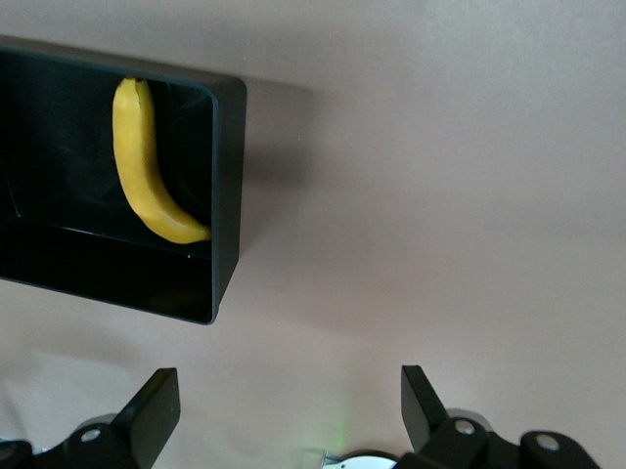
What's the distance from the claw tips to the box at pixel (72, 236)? 44.0 cm
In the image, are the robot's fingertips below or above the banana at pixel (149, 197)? below
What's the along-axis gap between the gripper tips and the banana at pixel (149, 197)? 25.1 cm
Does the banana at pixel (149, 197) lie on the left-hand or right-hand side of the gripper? left
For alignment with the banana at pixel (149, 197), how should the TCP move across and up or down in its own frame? 16.5 cm to the left, then 7.2 cm up
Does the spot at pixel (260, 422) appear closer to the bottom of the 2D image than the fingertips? yes
